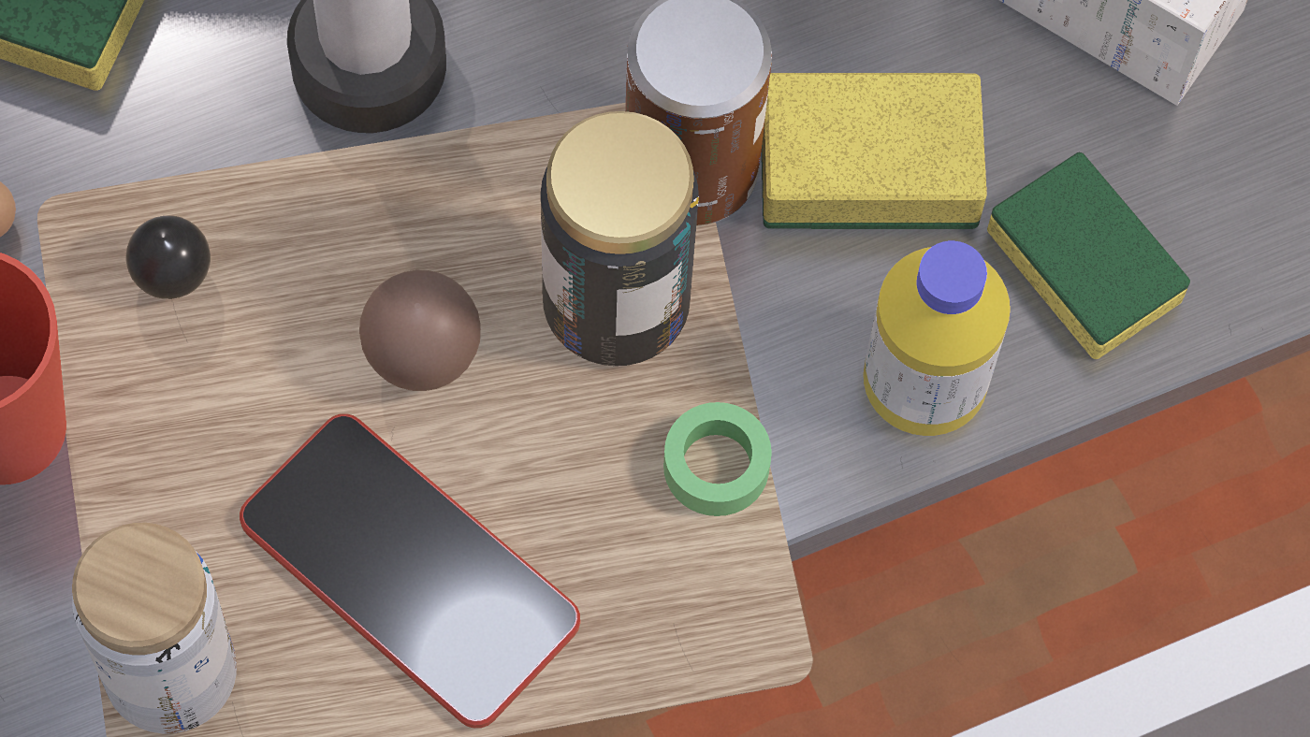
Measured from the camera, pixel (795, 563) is 8 feet away.
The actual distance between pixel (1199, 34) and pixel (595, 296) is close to 1 foot.
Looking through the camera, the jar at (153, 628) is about 4 feet away.
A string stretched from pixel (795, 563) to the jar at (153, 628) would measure 4 feet.
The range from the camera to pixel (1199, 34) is 5 feet.
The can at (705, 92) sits 5 feet from the camera.
